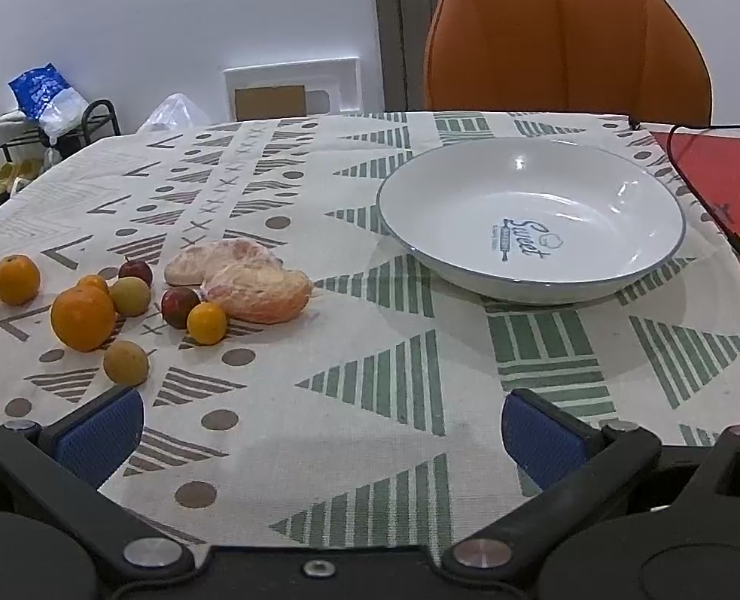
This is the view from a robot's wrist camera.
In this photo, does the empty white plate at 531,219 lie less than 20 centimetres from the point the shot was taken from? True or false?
false
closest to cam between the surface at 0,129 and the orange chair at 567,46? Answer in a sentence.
In this photo, of the surface at 0,129 and the orange chair at 567,46, the one closer to the camera is the orange chair at 567,46.
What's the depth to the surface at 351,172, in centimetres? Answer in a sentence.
From the viewpoint of this photo, the surface at 351,172 is 48.6 centimetres away.
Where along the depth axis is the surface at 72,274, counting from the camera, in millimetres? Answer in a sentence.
The distance from the camera to the surface at 72,274 is 391 millimetres.
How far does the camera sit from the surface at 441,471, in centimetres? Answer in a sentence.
In this image, the depth of the surface at 441,471 is roughly 23.8 centimetres.
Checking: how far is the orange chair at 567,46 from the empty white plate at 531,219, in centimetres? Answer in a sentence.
The straight-line distance between the orange chair at 567,46 and the empty white plate at 531,219 is 56.5 centimetres.
